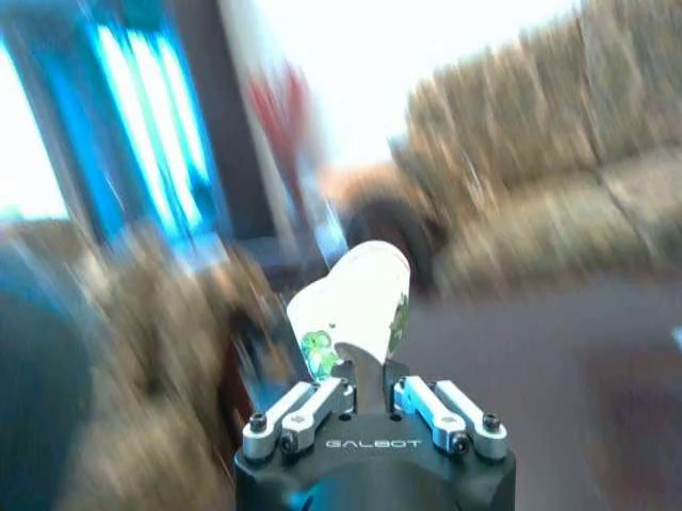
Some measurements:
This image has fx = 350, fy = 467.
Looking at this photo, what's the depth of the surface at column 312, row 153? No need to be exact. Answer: 85 in
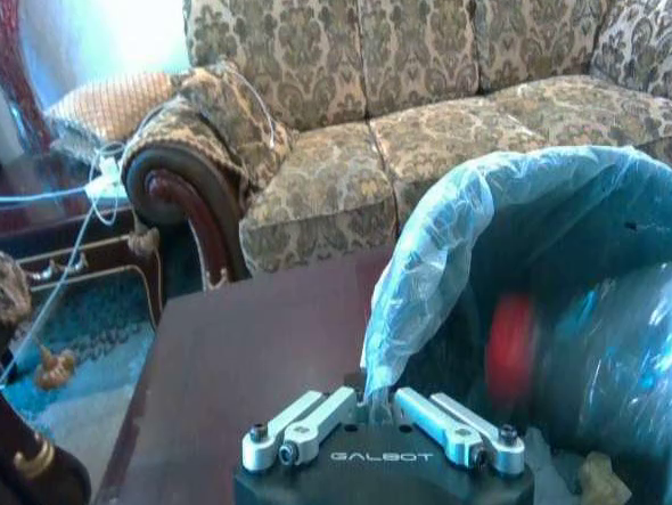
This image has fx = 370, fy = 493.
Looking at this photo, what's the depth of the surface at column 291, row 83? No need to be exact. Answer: 65 in
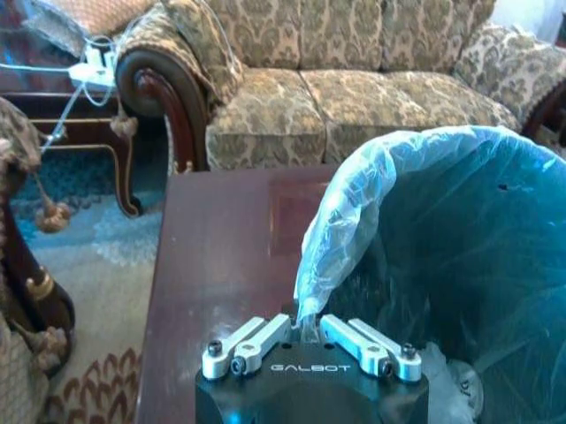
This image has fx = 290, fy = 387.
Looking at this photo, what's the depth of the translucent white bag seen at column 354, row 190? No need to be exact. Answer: 7 in
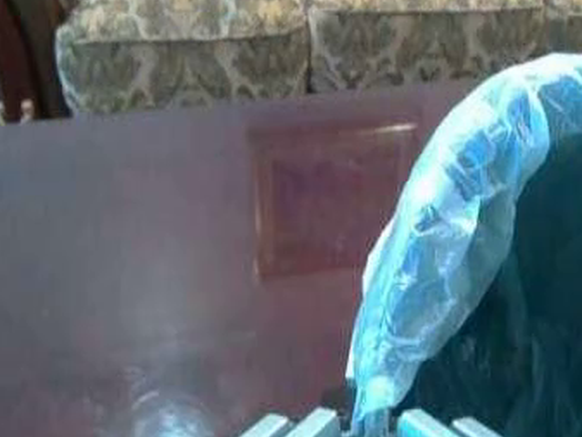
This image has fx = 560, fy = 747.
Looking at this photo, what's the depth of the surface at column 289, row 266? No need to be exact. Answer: 25 in
